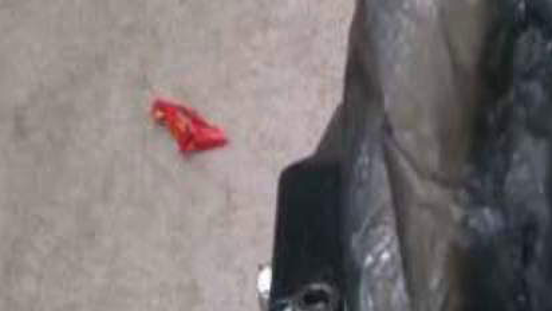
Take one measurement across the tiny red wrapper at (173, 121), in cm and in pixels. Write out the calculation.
Physical size ≈ 7.7 cm
Opposite edges: (151, 105), (211, 148)
Size in the image = √((211 - 151)² + (148 - 105)²) = 74 px
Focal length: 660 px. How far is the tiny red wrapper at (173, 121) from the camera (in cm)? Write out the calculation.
Depth = focal length × physical size / size in the image = 660 × 7.7 / 74 = 68.7 cm
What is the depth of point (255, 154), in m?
0.681
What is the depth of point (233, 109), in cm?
71.0
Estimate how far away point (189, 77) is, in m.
0.733
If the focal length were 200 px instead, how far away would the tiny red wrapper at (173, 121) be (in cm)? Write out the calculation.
Depth = focal length × physical size / size in the image = 200 × 7.7 / 74 = 20.8 cm
